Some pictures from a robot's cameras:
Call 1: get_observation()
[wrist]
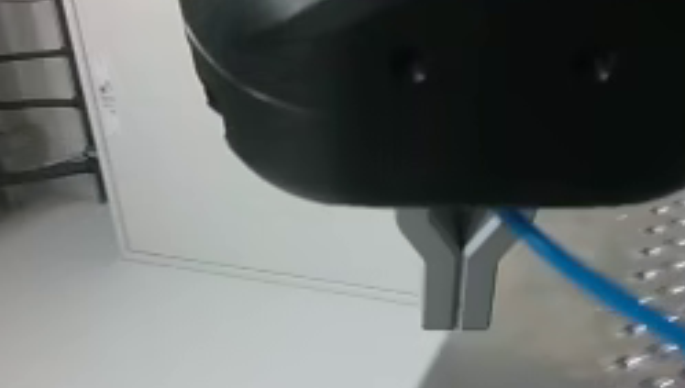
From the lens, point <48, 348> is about 1.50 meters away.
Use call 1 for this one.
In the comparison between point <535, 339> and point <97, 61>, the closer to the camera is point <535, 339>.
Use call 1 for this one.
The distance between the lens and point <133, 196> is 1.70 meters.
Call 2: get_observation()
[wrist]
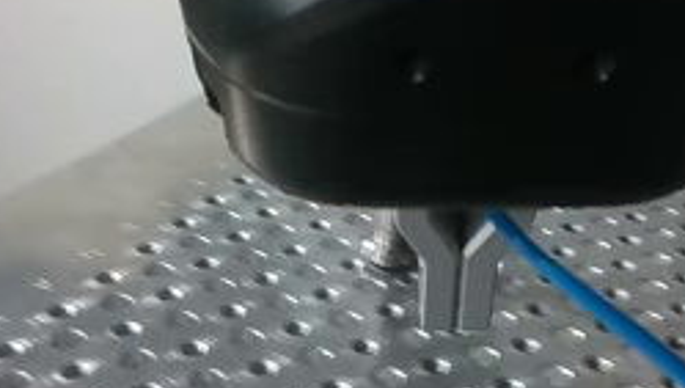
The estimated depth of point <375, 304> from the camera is 0.24 meters.
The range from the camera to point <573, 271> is 0.27 meters.
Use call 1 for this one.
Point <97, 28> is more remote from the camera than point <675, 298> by 1.26 meters.
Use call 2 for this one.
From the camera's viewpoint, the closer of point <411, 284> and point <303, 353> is point <303, 353>.
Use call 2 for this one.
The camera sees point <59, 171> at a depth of 0.31 meters.
